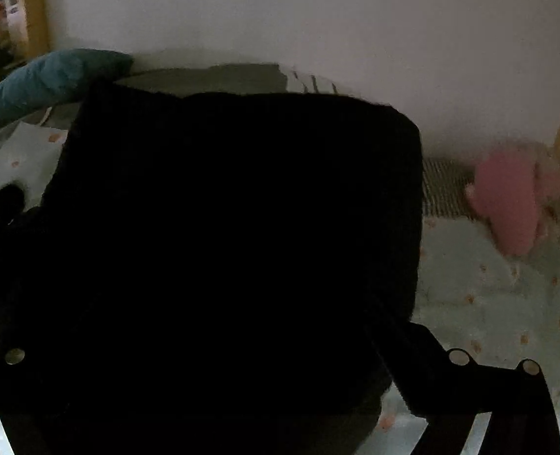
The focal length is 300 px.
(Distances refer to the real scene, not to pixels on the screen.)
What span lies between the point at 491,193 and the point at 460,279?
266 mm

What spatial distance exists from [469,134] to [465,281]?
493 millimetres

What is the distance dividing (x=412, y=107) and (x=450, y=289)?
502 millimetres

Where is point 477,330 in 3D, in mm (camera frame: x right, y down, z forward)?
(347, 180, 419)

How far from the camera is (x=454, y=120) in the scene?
72.9cm

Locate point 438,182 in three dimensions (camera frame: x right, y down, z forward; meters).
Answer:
(0.441, -0.115, 0.744)

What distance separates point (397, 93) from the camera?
710 mm

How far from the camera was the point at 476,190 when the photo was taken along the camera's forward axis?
2.168ft

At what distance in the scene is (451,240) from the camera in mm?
579

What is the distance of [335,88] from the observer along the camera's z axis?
72.3 cm

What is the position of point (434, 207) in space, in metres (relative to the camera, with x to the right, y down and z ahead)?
(0.377, -0.043, 0.662)

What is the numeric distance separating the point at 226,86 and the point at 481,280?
724mm

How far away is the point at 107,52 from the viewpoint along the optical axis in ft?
1.895

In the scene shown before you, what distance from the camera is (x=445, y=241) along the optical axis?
1.884 feet

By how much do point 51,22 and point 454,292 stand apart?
131.6 centimetres

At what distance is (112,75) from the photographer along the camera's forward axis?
598mm

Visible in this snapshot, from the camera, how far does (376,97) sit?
28.69 inches
